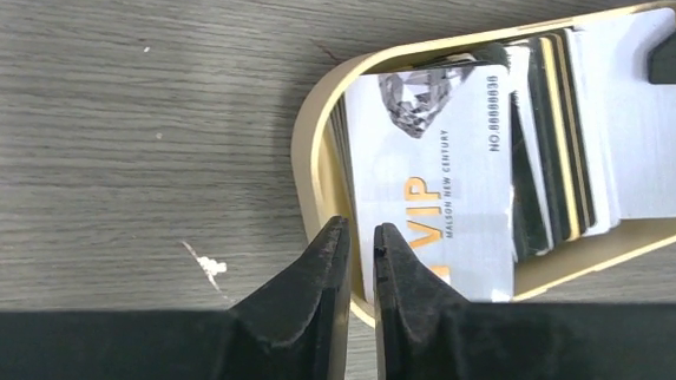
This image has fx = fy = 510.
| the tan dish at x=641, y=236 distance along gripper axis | 37 millimetres |
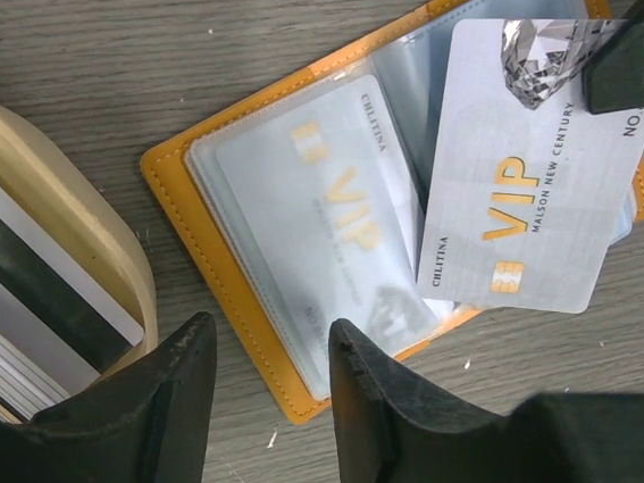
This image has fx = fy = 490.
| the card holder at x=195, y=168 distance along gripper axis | 30 millimetres |
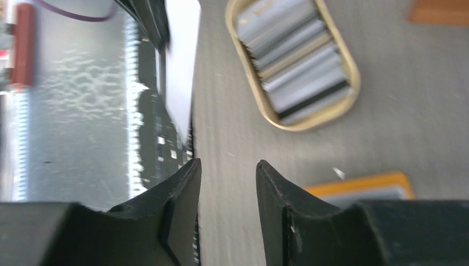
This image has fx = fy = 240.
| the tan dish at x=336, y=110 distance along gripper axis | 89 millimetres |
